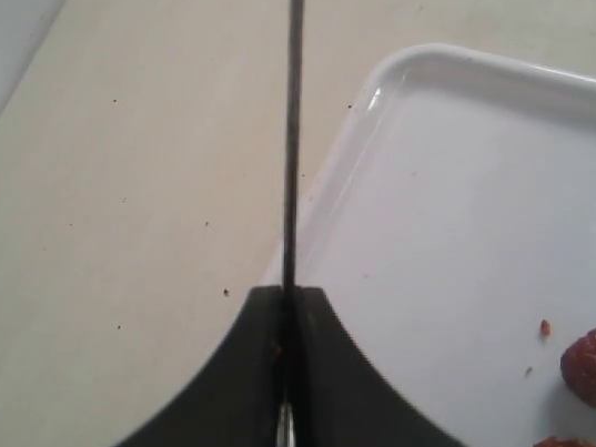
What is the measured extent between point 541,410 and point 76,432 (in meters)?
0.213

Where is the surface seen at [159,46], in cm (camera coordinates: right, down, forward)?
(-8.8, -11.2, 33.7)

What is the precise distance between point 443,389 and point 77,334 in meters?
0.189

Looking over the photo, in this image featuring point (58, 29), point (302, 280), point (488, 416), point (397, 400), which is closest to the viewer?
point (397, 400)

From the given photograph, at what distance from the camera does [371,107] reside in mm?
265

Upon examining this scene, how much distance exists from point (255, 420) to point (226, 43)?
0.281 meters

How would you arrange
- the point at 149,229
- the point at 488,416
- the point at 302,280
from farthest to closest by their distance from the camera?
the point at 149,229
the point at 302,280
the point at 488,416

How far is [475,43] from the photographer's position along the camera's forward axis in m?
0.257

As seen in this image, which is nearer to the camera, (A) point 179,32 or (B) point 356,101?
(B) point 356,101

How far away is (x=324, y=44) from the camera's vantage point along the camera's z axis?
0.290 metres

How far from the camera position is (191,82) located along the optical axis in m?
0.318

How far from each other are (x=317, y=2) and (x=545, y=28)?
119mm

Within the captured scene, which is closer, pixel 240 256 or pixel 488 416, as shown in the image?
pixel 488 416

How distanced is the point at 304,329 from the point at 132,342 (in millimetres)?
207

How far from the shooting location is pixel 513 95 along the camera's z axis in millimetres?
244

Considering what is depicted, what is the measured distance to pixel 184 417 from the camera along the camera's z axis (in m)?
0.071

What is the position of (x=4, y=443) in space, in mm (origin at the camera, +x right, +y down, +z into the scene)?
(-152, 114, 292)

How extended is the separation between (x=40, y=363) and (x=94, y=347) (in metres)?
0.036

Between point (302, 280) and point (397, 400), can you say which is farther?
point (302, 280)

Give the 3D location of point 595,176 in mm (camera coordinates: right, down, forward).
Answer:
(119, -19, 223)

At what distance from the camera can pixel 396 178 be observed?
25.3 centimetres

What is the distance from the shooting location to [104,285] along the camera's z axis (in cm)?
29.8

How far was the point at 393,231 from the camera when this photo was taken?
0.247m
